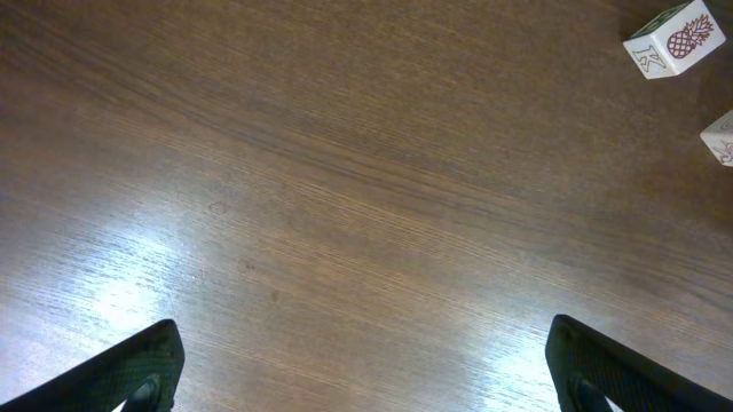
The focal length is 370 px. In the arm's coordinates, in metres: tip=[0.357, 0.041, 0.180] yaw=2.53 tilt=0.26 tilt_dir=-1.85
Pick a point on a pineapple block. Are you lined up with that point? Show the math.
Pineapple block: pixel (680, 36)
Where the gripper would land: (388, 198)
Offset right in the image: about 0.166 m
Offset up in the image: about 0.106 m
Image right, in the arm's axes = (cos(yaw), sin(yaw)) = (cos(2.53), sin(2.53)) = (-0.819, 0.574)
Image up, in the arm's axes = (-sin(yaw), cos(yaw)) = (-0.574, -0.819)
Move = offset right * image right + offset up * image up = 0.166 * (-0.819, 0.574) + 0.106 * (-0.574, -0.819) = (-0.197, 0.008) m
New position = tip + move = (0.357, 0.041) + (-0.197, 0.008) = (0.160, 0.049) m
Length of the move = sqrt((-0.197)^2 + 0.008^2) = 0.197 m
Lined up (within 0.02 m)? 0.197 >= 0.02, so no
